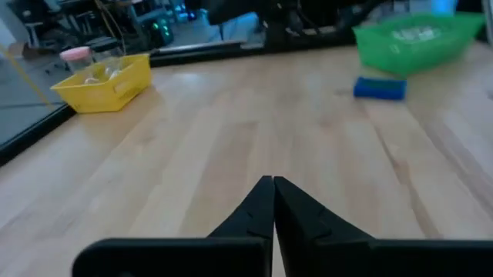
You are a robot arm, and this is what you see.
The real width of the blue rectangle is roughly 0.03 metres.
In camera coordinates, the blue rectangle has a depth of 0.33 metres.
